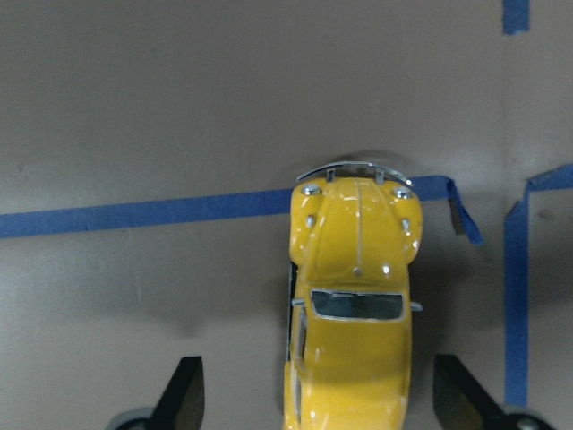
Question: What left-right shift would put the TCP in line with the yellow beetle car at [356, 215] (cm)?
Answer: right: 1

